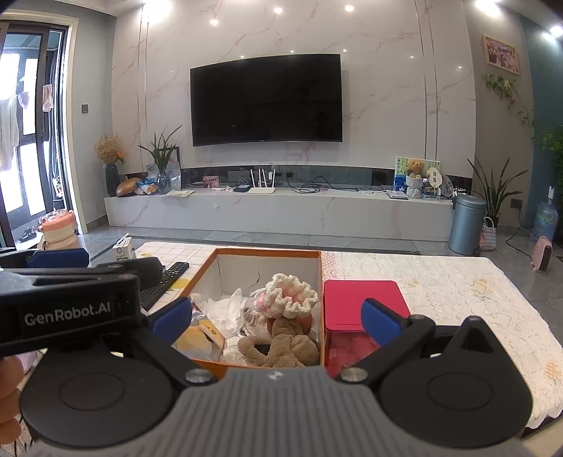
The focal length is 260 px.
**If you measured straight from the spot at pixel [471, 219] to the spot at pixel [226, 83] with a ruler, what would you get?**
about 1.93 m

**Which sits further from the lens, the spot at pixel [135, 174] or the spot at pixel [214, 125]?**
the spot at pixel [135, 174]

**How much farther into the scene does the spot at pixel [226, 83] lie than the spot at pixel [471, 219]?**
about 0.31 m

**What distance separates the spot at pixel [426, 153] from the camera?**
about 1.67 m

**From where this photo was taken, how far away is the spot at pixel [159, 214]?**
about 2.00 m

